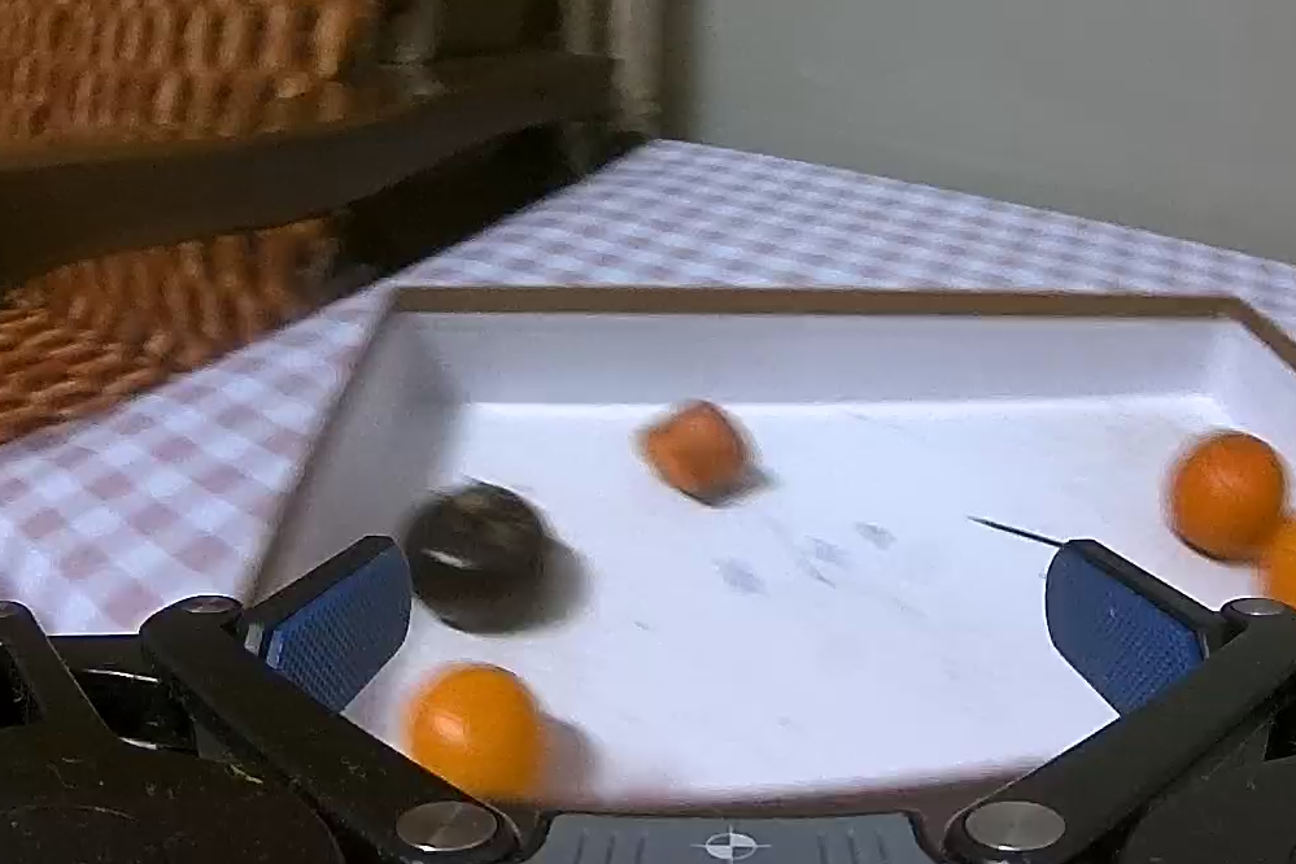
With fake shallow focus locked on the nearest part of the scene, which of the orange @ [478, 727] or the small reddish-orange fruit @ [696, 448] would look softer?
the small reddish-orange fruit
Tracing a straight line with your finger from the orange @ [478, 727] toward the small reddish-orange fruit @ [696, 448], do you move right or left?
right
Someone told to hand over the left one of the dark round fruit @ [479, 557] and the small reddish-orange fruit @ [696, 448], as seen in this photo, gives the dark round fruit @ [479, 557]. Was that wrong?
no
